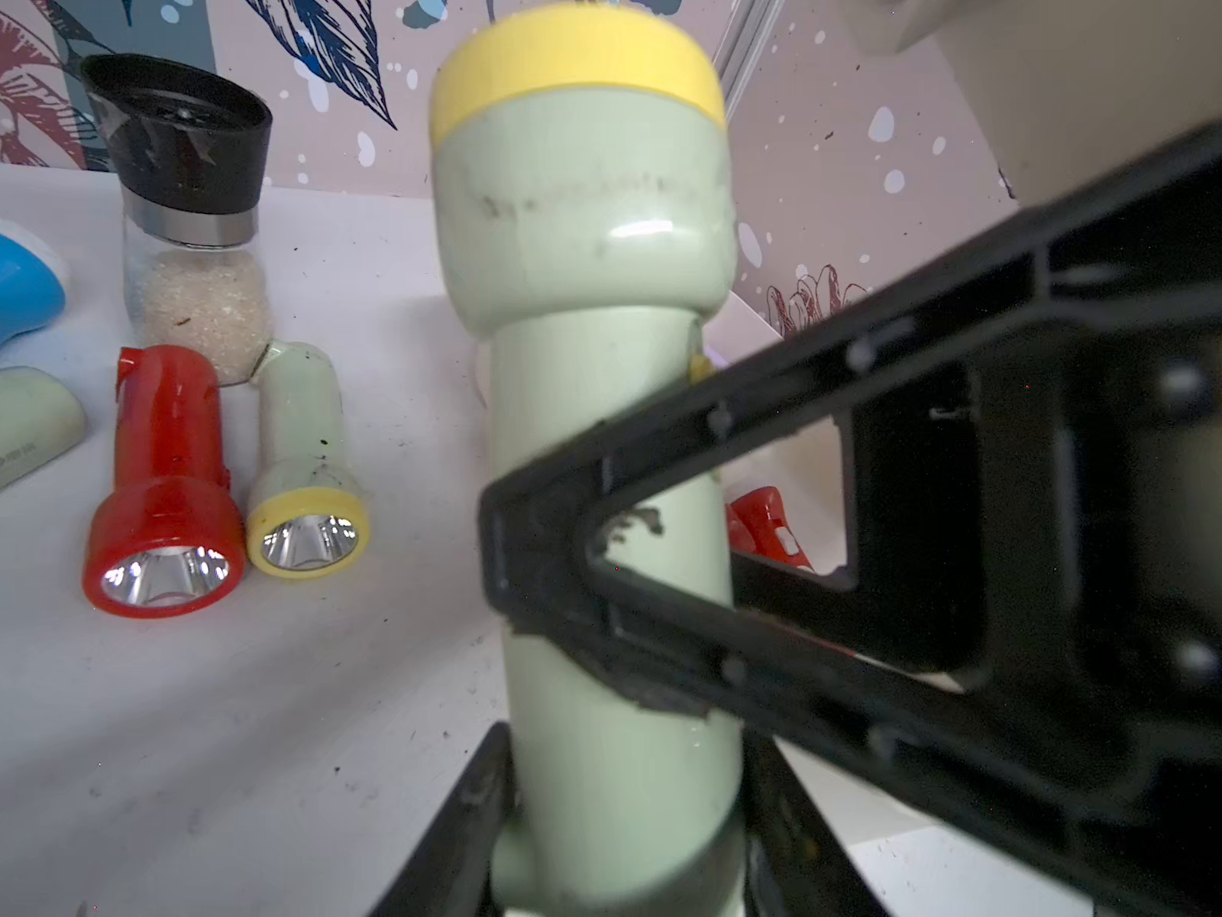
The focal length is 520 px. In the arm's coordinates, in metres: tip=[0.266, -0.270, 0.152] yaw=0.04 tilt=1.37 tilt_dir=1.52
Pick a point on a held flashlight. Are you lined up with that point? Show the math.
Held flashlight: pixel (606, 397)
Going straight down, the gripper lands at: (465, 915)
Error right in the image ≈ -0.027 m, ignoring height (the point only appears right of the landing spot because of the viewpoint)
Error up in the image ≈ 0.010 m
Image right, in the arm's axes = (cos(yaw), sin(yaw)) = (cos(0.04), sin(0.04)) = (0.999, 0.040)
Image up, in the arm's axes = (-sin(yaw), cos(yaw)) = (-0.040, 0.999)
Move = error right × image right + error up × image up = -0.027 × (0.999, 0.040) + 0.010 × (-0.040, 0.999) = (-0.027, 0.009) m
Target = tip + move = (0.266, -0.270) + (-0.027, 0.009) = (0.239, -0.261) m
Distance to move = √((-0.027)² + 0.009²) = 0.028 m
Lined up (within 0.02 m)? 0.028 ≥ 0.02, so no
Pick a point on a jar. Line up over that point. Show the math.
Jar: pixel (193, 238)
Going straight down, the gripper lands at: (465, 915)
Error right in the image ≈ -0.186 m
Error up in the image ≈ 0.195 m
Image right, in the arm's axes = (cos(yaw), sin(yaw)) = (cos(0.04), sin(0.04)) = (0.999, 0.040)
Image up, in the arm's axes = (-sin(yaw), cos(yaw)) = (-0.040, 0.999)
Move = error right × image right + error up × image up = -0.186 × (0.999, 0.040) + 0.195 × (-0.040, 0.999) = (-0.194, 0.187) m
Target = tip + move = (0.266, -0.270) + (-0.194, 0.187) = (0.072, -0.083) m
Distance to move = √((-0.194)² + 0.187²) = 0.269 m
Lined up before moving (within 0.02 m)? 0.269 ≥ 0.02, so no
